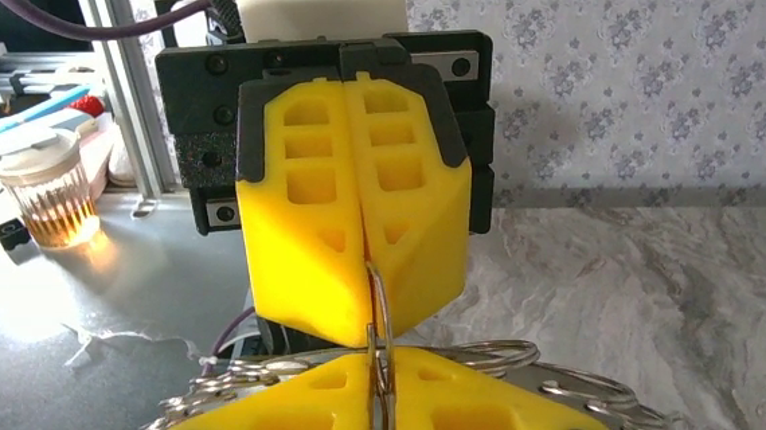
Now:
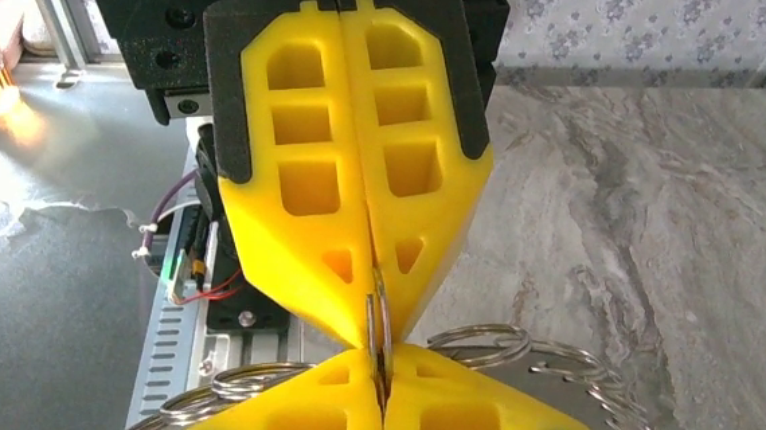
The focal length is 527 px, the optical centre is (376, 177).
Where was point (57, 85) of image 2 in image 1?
[134, 214]
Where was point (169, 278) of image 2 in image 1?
hidden
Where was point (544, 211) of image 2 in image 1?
[626, 346]
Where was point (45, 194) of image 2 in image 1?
[112, 323]
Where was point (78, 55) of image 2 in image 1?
[155, 185]
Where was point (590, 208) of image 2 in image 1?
[679, 343]
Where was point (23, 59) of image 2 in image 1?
[106, 190]
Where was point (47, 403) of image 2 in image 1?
out of view
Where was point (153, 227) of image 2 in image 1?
[213, 360]
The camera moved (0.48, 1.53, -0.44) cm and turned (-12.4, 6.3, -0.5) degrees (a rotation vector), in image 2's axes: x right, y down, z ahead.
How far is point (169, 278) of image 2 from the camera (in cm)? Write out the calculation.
In image 1: hidden, so can't triangulate
Depth by eye ≈ 48.0 cm
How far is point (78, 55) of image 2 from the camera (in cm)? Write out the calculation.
In image 1: (155, 185)
Lens distortion: small
Without the rotation = (155, 185) rotated by (12.4, -6.3, 0.5) degrees = (78, 64)
Parallax in y = 64 - 55 = 9 px, too small to triangulate
Depth by eye ≈ 67.2 cm
